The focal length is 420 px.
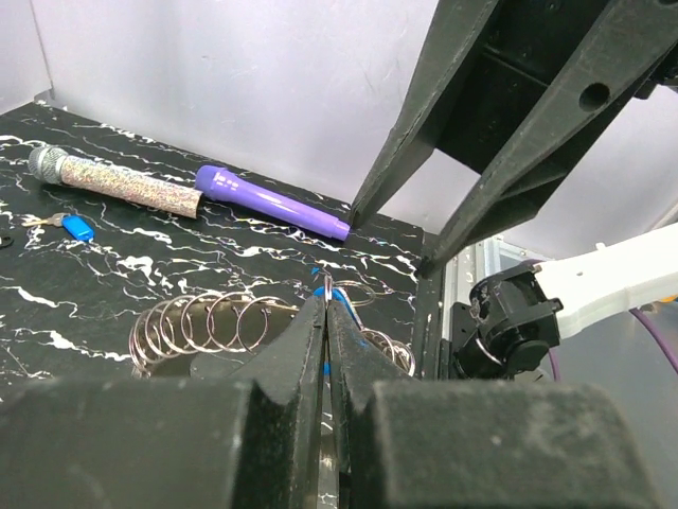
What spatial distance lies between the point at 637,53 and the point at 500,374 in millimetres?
379

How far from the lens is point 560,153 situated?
0.159 meters

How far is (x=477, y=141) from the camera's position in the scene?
190mm

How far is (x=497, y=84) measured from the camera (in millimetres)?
170

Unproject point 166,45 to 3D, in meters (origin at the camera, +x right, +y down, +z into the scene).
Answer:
(-0.245, -0.317, 0.613)

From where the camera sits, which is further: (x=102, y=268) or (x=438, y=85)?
(x=102, y=268)

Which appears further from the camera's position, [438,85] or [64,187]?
[64,187]

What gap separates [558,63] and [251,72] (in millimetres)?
533

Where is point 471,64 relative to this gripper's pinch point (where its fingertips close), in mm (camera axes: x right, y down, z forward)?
(57, -94, 13)

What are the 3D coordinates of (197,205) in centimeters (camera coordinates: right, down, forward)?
(-18.1, -7.1, 56.1)

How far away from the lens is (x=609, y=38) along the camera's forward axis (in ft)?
0.424

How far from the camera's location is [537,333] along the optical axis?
0.392 metres

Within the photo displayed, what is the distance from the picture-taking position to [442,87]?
0.490 ft

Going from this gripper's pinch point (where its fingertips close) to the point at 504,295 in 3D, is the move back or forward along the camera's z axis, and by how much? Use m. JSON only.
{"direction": "forward", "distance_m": 0.262}

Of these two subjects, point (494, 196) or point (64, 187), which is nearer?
point (494, 196)

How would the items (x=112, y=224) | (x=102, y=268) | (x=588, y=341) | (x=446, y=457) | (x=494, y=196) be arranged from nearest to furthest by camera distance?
(x=446, y=457)
(x=494, y=196)
(x=102, y=268)
(x=112, y=224)
(x=588, y=341)

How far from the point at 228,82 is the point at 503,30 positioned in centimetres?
54.8

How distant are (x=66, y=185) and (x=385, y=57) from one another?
0.467m

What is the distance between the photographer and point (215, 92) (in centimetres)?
64.4

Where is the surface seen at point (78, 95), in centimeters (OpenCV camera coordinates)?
(-44.3, -28.4, 72.1)

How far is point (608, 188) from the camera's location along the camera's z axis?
0.607m

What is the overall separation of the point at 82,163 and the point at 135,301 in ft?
0.739

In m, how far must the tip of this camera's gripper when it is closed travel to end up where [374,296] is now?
0.411

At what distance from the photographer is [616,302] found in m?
0.382

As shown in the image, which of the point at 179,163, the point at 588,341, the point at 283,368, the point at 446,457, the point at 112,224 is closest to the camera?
the point at 446,457

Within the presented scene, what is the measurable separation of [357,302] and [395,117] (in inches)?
10.75

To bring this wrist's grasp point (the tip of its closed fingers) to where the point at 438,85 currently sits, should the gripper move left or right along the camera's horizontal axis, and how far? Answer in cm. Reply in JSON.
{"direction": "right", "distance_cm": 4.1}
